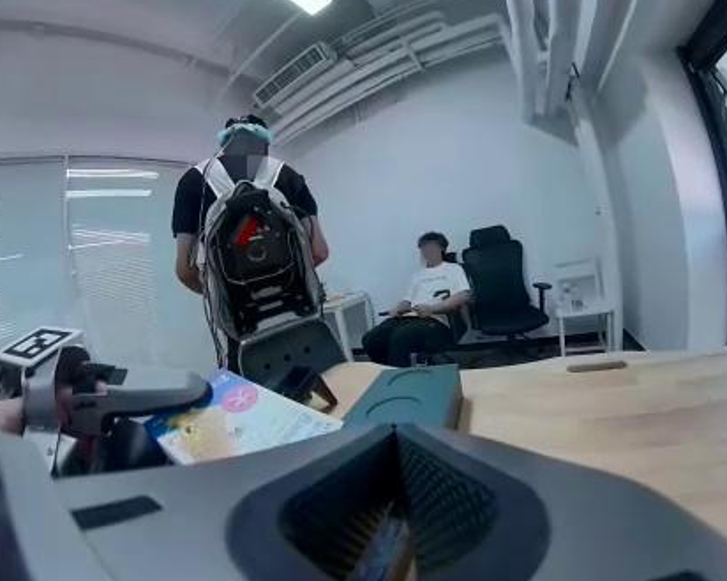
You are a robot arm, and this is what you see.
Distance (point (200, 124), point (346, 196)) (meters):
1.79
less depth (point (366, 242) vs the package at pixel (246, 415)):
package at pixel (246, 415)
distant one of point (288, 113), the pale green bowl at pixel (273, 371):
Not in this picture
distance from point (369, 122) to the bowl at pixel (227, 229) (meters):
No bowl visible
